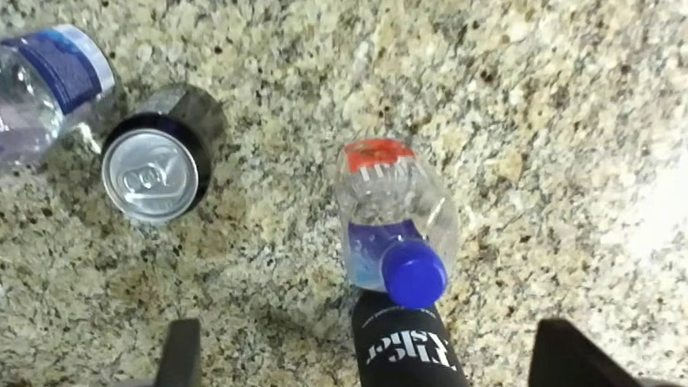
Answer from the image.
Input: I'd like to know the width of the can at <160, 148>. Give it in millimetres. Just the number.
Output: 60
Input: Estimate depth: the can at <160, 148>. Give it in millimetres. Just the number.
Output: 339
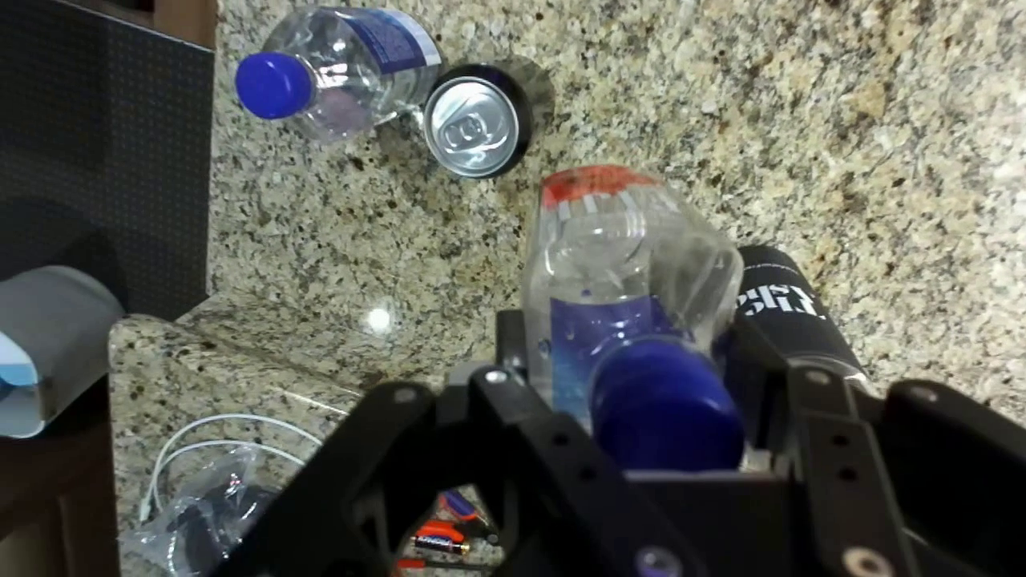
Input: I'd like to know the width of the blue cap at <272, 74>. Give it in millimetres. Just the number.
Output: 35
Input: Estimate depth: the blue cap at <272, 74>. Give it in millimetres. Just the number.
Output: 273
